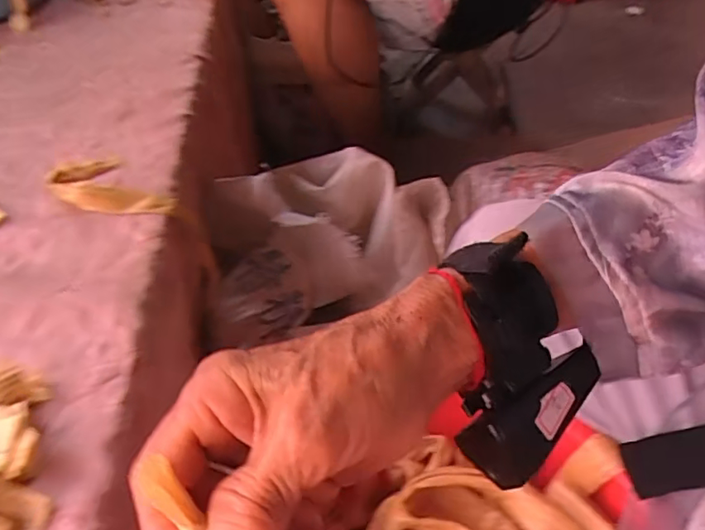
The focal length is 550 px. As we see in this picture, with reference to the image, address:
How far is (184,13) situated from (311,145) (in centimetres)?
41.8

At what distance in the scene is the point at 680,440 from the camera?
32.1 cm

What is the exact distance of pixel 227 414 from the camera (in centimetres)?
18.6

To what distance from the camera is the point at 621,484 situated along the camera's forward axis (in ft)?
1.237

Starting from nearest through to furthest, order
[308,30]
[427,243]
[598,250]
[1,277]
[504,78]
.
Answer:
[598,250], [1,277], [427,243], [308,30], [504,78]

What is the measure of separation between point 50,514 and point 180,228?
24.5 cm

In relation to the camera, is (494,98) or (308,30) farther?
(494,98)

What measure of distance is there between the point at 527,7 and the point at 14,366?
0.955m

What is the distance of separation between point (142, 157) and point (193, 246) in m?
0.103

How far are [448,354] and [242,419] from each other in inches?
3.05

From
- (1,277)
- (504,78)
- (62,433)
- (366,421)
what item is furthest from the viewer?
(504,78)

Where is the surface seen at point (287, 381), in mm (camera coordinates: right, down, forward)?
(-22, 39, 182)

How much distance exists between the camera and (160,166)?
50.7cm

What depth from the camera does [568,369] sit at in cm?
24.5

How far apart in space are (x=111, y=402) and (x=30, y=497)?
6.4 centimetres

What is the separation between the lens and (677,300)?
22.5 cm

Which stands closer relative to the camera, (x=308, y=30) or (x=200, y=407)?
(x=200, y=407)

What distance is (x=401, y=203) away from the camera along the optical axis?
65.3 cm

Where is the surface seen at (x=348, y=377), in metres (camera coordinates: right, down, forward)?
(-0.001, 0.037, 0.182)

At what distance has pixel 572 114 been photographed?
3.859ft

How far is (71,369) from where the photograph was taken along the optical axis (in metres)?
0.351

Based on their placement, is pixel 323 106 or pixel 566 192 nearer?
pixel 566 192

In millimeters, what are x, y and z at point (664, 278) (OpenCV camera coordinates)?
(135, 6, 237)
